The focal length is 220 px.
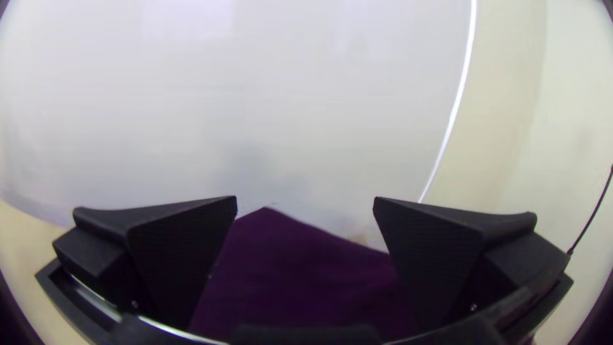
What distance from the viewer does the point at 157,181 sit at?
337 mm

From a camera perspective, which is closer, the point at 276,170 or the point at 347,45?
the point at 347,45

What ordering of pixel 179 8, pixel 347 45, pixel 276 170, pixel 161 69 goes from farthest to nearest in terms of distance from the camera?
1. pixel 276 170
2. pixel 347 45
3. pixel 161 69
4. pixel 179 8

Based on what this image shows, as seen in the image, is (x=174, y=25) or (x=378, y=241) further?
(x=378, y=241)

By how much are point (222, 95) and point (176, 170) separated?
16.1 cm

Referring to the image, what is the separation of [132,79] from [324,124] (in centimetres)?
34.3

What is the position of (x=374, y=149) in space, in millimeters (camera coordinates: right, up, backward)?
(142, -5, -449)

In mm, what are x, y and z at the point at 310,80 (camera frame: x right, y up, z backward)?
(5, 108, -347)

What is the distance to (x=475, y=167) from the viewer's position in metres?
0.648

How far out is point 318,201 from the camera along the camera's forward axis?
0.465 meters

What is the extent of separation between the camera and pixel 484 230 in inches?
1.43

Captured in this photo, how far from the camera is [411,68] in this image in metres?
0.390

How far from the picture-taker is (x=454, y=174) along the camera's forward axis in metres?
0.607

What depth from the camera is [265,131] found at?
36.4 centimetres

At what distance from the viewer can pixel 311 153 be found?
1.337 ft

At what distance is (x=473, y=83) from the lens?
46.4cm

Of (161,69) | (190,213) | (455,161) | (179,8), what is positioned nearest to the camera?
(190,213)

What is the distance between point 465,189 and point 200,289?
0.920 metres

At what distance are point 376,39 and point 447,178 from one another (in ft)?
1.670

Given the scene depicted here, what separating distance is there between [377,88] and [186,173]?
1.255 ft

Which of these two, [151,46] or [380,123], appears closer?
[151,46]

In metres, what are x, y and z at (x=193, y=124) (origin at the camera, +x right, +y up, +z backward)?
(-0.184, 0.035, -0.320)

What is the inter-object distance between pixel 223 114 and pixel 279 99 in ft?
0.306
